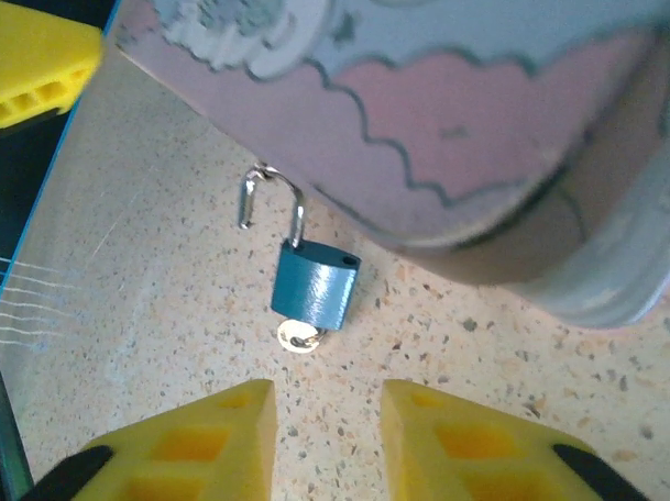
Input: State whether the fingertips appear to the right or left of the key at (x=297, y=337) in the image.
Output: Right
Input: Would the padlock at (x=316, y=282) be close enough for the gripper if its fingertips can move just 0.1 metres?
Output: Yes
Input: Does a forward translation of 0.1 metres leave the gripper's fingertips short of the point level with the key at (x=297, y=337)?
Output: No
